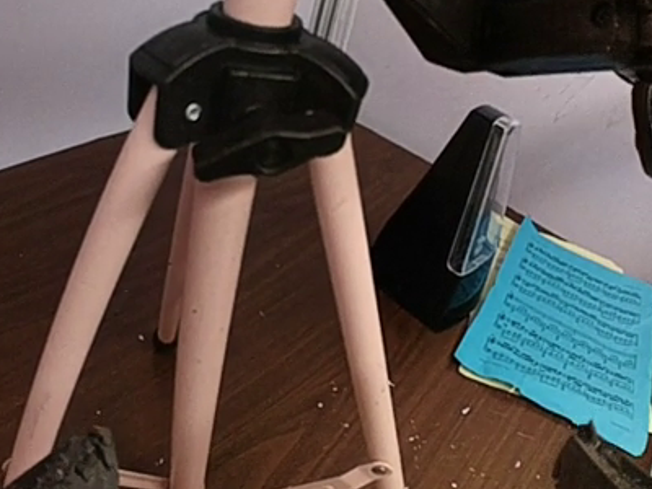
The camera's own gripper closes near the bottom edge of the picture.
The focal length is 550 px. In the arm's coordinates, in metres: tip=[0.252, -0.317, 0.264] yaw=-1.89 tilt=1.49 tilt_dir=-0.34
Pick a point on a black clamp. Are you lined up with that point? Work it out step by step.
Black clamp: pixel (263, 100)
Spot straight below the gripper: below the picture
Error right in the picture ≈ -0.030 m
Error up in the picture ≈ 0.077 m
Picture right, in the arm's axes = (cos(yaw), sin(yaw)) = (cos(-1.89), sin(-1.89)) = (-0.314, -0.949)
Picture up, in the arm's axes = (-sin(yaw), cos(yaw)) = (0.949, -0.314)
Move = error right × picture right + error up × picture up = -0.030 × (-0.314, -0.949) + 0.077 × (0.949, -0.314) = (0.082, 0.004) m
Goal = tip + move = (0.252, -0.317) + (0.082, 0.004) = (0.334, -0.313) m
Distance to move = √(0.082² + 0.004²) = 0.082 m
Lined up (within 0.02 m)? 0.082 ≥ 0.02, so no
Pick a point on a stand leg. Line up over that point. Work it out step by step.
Stand leg: pixel (336, 188)
Spot straight below the gripper: below the picture
Error right in the picture ≈ -0.004 m
Error up in the picture ≈ 0.086 m
Picture right, in the arm's axes = (cos(yaw), sin(yaw)) = (cos(-1.89), sin(-1.89)) = (-0.314, -0.949)
Picture up, in the arm's axes = (-sin(yaw), cos(yaw)) = (0.949, -0.314)
Move = error right × picture right + error up × picture up = -0.004 × (-0.314, -0.949) + 0.086 × (0.949, -0.314) = (0.083, -0.023) m
Goal = tip + move = (0.252, -0.317) + (0.083, -0.023) = (0.335, -0.340) m
Distance to move = √(0.083² + (-0.023)²) = 0.086 m
Lined up to begin with (within 0.02 m)? 0.086 ≥ 0.02, so no
